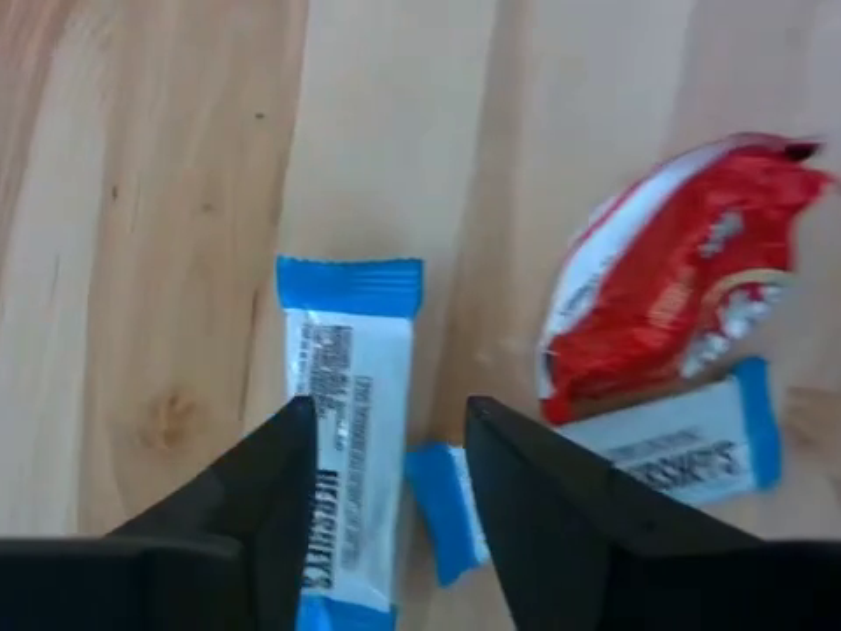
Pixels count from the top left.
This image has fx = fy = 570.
| the blue bar near x=346, y=446 forward distance from tips along the approach axis (centimeters) | 1.6 |
| Fingers up or down in cam image for the blue bar near x=346, y=446 | down |
| end effector lateral offset to the blue bar near x=346, y=446 (centimeters; use signs: + is right) | -0.9 |
